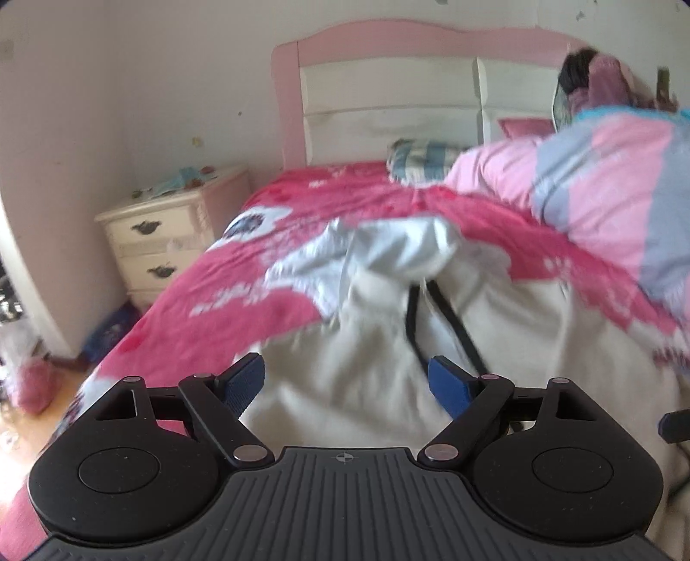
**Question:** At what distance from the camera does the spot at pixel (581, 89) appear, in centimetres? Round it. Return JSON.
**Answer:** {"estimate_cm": 63}

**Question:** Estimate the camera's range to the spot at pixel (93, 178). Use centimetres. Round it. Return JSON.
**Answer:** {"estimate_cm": 104}

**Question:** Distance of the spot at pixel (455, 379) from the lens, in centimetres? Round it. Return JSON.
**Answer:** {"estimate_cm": 11}

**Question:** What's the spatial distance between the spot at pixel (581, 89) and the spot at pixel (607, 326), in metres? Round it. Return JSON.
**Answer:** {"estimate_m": 0.80}

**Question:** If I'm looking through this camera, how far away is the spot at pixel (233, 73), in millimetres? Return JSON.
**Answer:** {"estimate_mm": 1031}

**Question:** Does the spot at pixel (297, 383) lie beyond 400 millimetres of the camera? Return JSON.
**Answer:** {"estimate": false}

